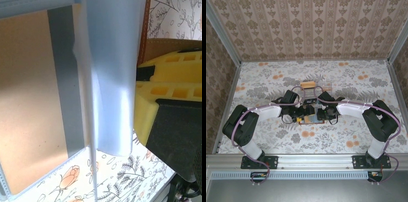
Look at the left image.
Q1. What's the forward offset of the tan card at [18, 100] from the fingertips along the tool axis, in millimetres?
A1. About 9 millimetres

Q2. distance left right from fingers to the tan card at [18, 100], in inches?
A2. 1.2 inches left

